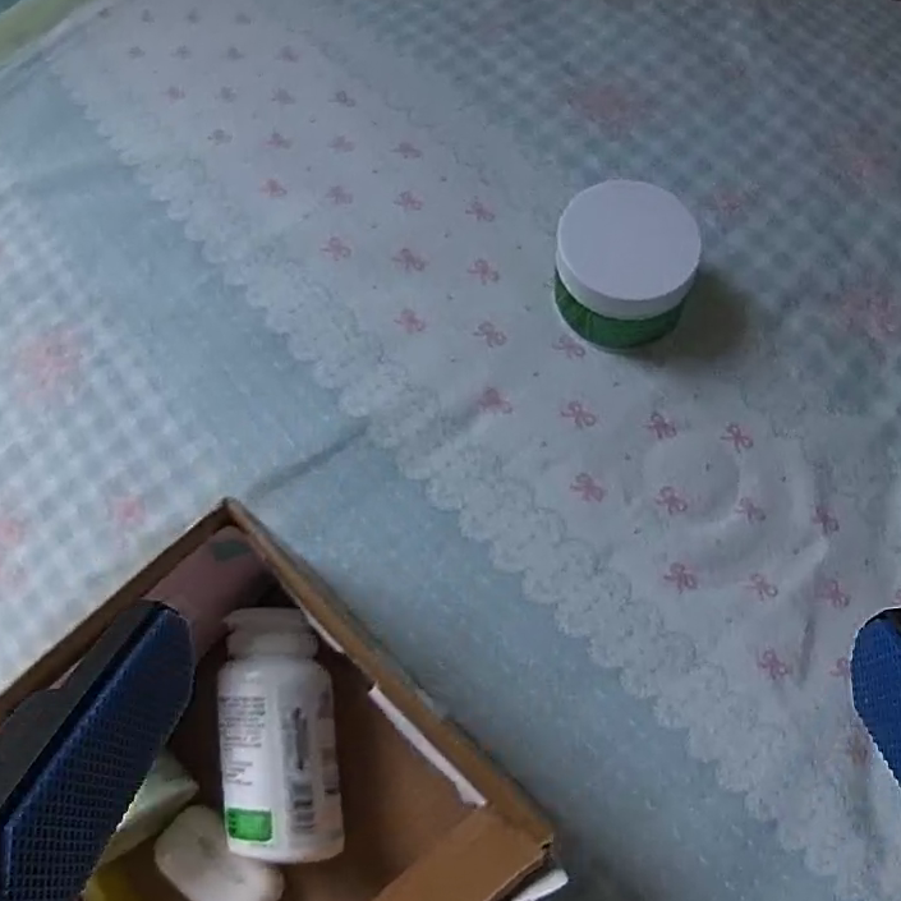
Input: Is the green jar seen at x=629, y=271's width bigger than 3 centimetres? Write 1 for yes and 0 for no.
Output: 1
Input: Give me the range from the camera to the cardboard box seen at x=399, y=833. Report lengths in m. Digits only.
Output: 0.30
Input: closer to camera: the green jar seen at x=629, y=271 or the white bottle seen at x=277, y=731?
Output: white bottle
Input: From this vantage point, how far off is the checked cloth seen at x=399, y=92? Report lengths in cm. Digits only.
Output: 46
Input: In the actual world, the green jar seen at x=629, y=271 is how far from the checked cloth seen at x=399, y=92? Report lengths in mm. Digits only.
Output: 206
